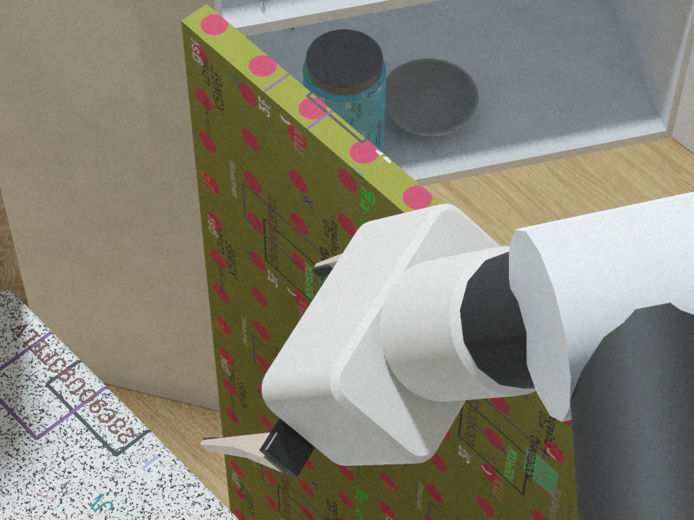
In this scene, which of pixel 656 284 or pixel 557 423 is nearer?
pixel 656 284

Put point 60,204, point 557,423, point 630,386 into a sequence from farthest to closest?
1. point 60,204
2. point 557,423
3. point 630,386

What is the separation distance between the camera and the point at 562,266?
0.617m

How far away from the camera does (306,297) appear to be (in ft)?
4.140

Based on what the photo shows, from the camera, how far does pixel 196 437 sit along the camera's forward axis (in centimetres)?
185.8

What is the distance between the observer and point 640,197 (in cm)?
202.2

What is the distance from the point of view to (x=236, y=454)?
2.717ft

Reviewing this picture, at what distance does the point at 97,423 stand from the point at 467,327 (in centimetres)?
47.0

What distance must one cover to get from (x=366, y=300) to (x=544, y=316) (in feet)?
0.432

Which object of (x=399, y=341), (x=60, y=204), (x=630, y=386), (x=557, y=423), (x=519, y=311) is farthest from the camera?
(x=60, y=204)

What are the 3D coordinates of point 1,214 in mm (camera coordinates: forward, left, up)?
(1116, 199, 26)

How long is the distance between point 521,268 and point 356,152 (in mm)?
462

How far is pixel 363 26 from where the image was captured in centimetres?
213.7

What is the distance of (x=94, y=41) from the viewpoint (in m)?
1.454

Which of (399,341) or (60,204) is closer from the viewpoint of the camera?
(399,341)

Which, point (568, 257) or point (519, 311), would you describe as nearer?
point (568, 257)

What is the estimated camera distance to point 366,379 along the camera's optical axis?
734 mm

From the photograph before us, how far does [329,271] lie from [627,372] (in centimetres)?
30.1

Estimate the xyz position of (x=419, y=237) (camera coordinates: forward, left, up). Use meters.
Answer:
(0.755, -0.028, 0.009)

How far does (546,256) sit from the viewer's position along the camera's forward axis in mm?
619

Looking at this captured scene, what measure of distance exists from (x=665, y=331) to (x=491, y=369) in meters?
0.097

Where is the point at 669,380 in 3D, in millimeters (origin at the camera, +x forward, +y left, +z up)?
(595, -99, -37)

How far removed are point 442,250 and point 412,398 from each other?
60mm
